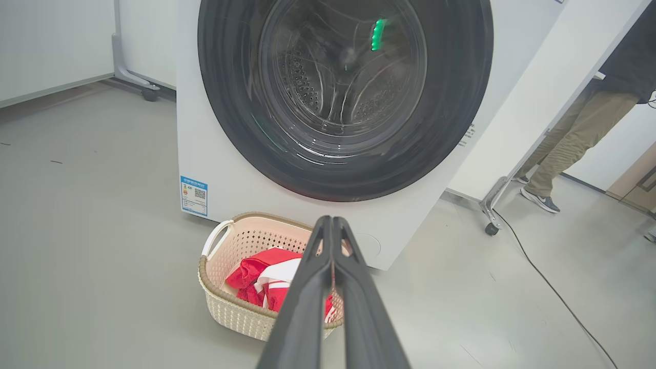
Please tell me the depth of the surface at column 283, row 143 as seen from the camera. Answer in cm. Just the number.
44.1
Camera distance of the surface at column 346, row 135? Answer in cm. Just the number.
45.2
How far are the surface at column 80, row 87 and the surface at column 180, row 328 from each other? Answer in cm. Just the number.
98.4
